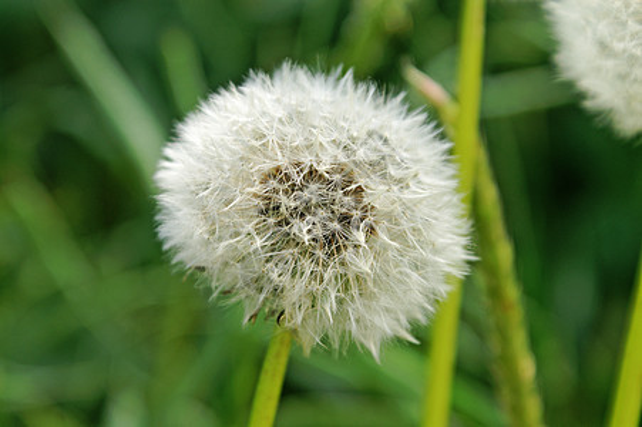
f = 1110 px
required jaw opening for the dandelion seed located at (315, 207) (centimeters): 4.0
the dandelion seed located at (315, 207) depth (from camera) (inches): 5.5
